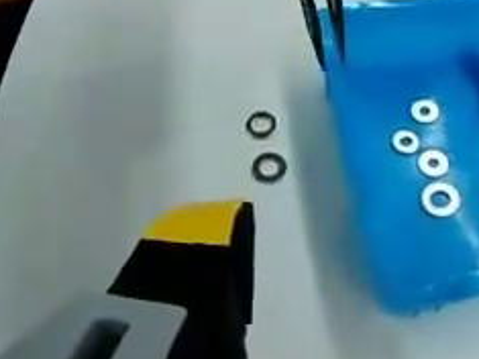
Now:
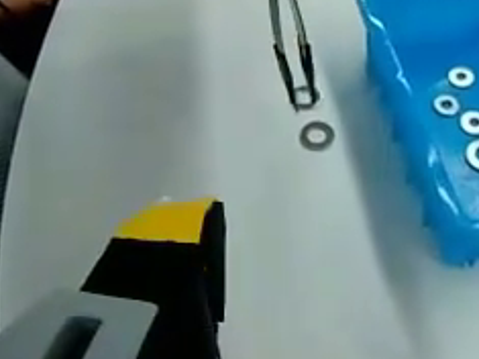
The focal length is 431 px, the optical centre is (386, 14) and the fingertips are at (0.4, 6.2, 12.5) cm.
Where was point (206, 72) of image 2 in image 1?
[173, 91]
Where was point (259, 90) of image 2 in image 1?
[219, 114]
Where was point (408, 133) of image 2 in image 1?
[362, 172]
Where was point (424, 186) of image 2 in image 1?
[373, 231]
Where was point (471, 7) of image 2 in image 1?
[444, 35]
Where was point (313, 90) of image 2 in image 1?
[271, 118]
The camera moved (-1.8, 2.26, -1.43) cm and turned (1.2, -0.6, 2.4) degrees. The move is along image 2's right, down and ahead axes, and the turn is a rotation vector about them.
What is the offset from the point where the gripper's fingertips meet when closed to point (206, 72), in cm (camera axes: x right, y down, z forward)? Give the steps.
In image 1: (173, 91)
Lens distortion: too large to triangulate
Depth by eye: about 26.9 cm
Right of the camera: about -12.0 cm
Down from the camera: about 3.9 cm
From the fingertips = (right, down, depth) - fingertips = (-12.0, 3.9, 26.9) - (0.4, 6.2, 12.5) = (-12.4, -2.3, 14.4) cm
Between the fingers? no
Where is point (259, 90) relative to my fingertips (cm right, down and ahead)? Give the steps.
In image 1: (219, 114)
Lens distortion: too large to triangulate
Depth by eye: about 25.8 cm
Right of the camera: about -7.9 cm
Down from the camera: about 4.7 cm
From the fingertips = (right, down, depth) - fingertips = (-7.9, 4.7, 25.8) - (0.4, 6.2, 12.5) = (-8.3, -1.5, 13.3) cm
Between the fingers? no
